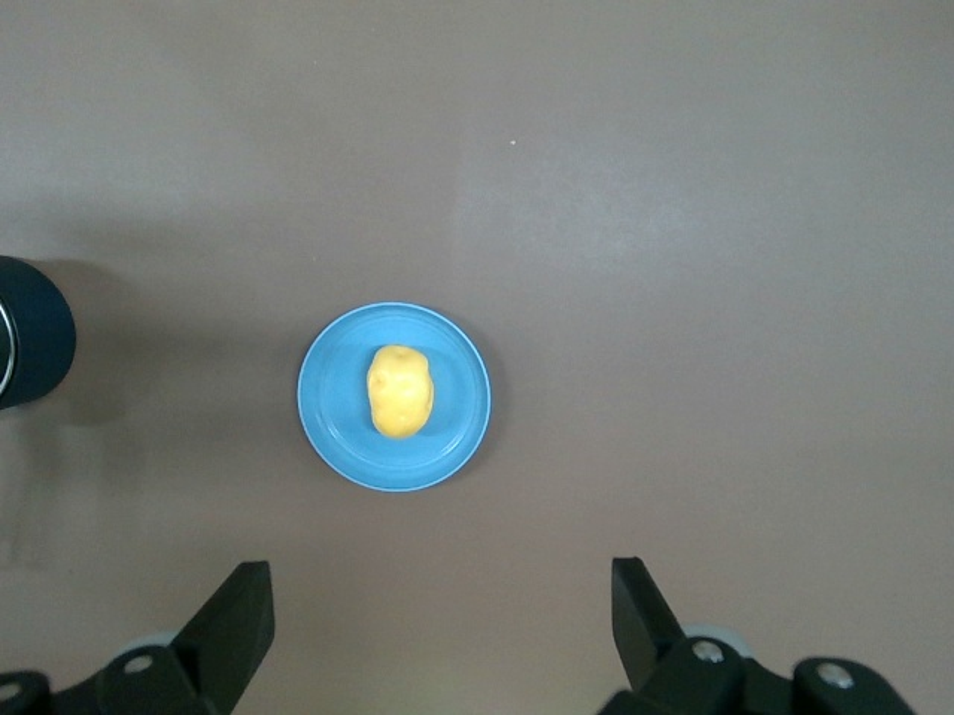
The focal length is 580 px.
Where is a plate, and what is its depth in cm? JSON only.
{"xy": [382, 462], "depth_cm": 61.4}
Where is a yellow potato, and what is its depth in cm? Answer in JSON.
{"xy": [398, 379], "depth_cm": 55.2}
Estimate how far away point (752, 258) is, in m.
0.580
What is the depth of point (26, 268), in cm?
57.7
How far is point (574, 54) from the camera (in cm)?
55.5
